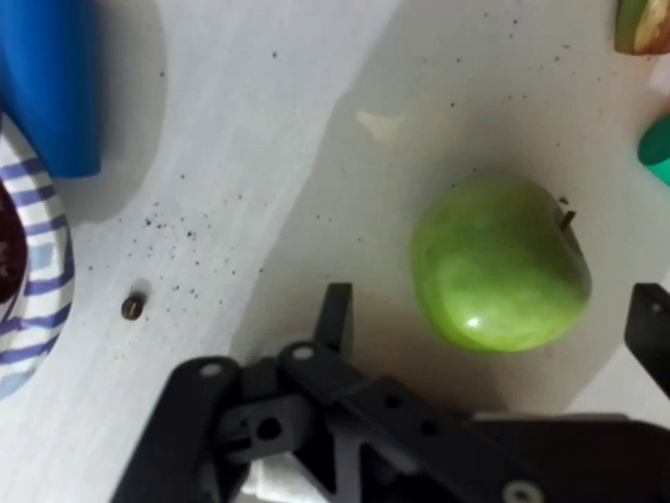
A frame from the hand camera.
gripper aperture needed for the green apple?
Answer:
6.9 centimeters
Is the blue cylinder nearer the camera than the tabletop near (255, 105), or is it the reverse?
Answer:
The blue cylinder
